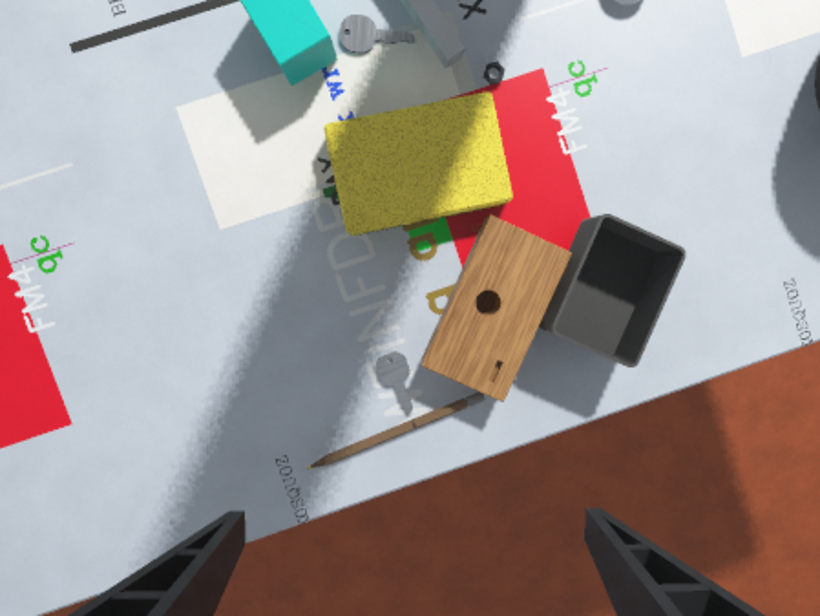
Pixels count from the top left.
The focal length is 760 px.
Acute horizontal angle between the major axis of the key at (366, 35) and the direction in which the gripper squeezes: 4°
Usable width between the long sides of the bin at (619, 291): 5.7 cm
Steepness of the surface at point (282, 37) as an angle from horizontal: 0°
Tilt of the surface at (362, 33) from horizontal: 0°
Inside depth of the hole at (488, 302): 2.8 cm
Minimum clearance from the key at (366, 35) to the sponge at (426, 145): 4.6 cm
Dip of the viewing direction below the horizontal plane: 87°
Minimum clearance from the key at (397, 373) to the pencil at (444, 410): 0.4 cm
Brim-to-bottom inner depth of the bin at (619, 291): 4.9 cm
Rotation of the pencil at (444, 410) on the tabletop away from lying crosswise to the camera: 22°
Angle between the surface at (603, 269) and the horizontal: 0°
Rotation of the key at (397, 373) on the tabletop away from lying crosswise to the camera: 70°
